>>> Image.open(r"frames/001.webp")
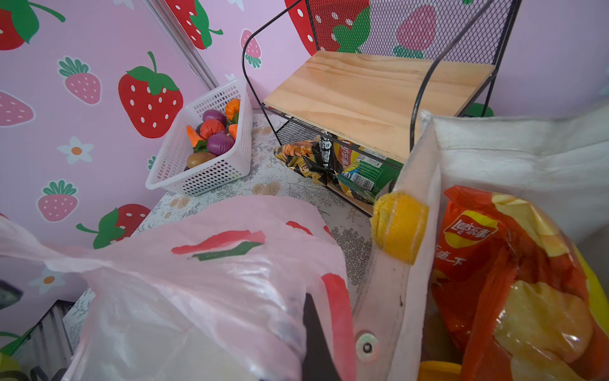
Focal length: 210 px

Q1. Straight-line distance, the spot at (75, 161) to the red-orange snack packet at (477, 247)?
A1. Roughly 803 mm.

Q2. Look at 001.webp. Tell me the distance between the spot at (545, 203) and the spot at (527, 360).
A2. About 102 mm.

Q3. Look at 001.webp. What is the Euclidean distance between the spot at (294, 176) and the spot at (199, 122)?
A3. ~451 mm

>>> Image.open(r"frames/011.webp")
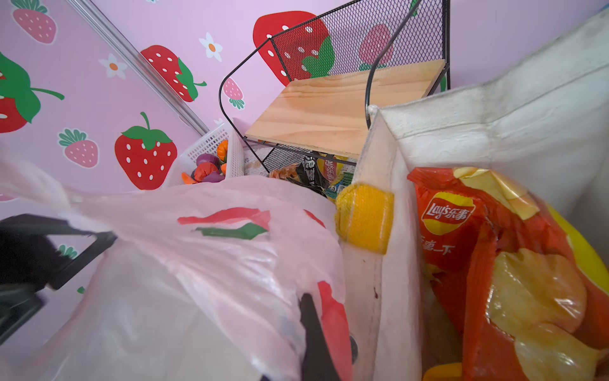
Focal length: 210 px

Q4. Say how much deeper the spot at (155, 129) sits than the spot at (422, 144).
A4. That's about 532 mm.

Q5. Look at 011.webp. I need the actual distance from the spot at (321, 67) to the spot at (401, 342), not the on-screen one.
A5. Straight line: 476 mm.

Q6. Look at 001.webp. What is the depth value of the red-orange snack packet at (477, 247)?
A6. About 173 mm.

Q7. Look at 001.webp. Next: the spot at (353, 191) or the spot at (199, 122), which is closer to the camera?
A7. Going with the spot at (353, 191).

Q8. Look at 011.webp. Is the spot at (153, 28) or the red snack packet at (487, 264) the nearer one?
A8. The nearer one is the red snack packet at (487, 264).

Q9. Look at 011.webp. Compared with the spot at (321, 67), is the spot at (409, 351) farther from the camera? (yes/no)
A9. No.

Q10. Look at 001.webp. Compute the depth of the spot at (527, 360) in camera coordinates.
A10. About 129 mm from the camera.

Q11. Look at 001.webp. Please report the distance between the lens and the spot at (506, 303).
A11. Close to 138 mm.

